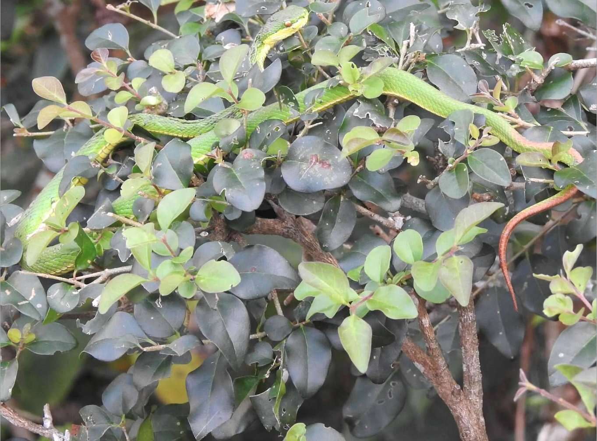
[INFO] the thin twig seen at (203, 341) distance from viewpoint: 63.2 centimeters
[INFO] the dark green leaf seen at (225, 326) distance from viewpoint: 58.1 centimeters
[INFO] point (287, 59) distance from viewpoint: 71.9 centimeters
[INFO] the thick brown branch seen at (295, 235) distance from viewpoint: 68.4 centimeters
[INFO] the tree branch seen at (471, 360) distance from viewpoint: 66.1 centimeters
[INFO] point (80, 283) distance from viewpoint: 62.4 centimeters
